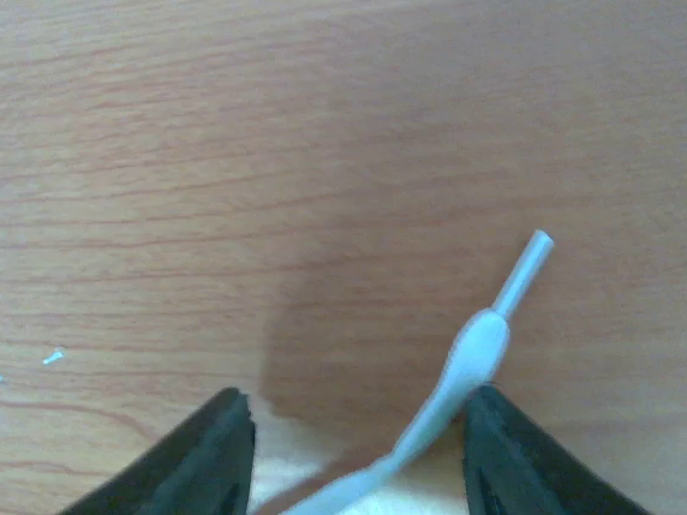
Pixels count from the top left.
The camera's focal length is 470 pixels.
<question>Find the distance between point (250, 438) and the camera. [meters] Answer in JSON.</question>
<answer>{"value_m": 0.094}</answer>
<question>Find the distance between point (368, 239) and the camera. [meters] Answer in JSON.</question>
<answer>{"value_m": 0.100}</answer>
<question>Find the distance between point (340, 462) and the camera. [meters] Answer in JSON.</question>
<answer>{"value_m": 0.103}</answer>
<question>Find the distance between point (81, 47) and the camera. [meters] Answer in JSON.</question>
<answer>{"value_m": 0.111}</answer>
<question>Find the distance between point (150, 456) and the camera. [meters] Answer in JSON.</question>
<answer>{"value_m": 0.064}</answer>
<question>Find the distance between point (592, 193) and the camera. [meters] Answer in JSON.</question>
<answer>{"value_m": 0.091}</answer>
